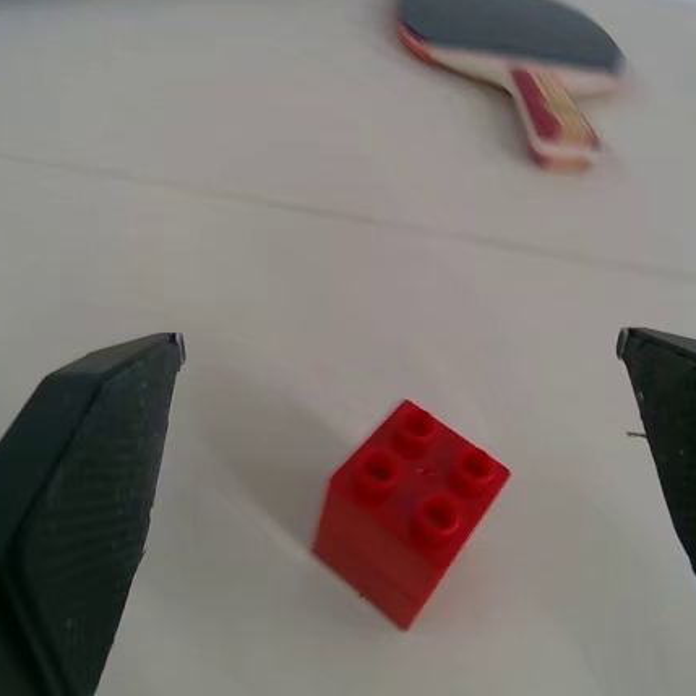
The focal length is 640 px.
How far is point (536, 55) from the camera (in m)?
0.39
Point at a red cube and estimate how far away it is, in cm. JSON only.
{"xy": [409, 497], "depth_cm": 13.5}
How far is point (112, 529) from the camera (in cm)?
7.4
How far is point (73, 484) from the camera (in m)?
0.07
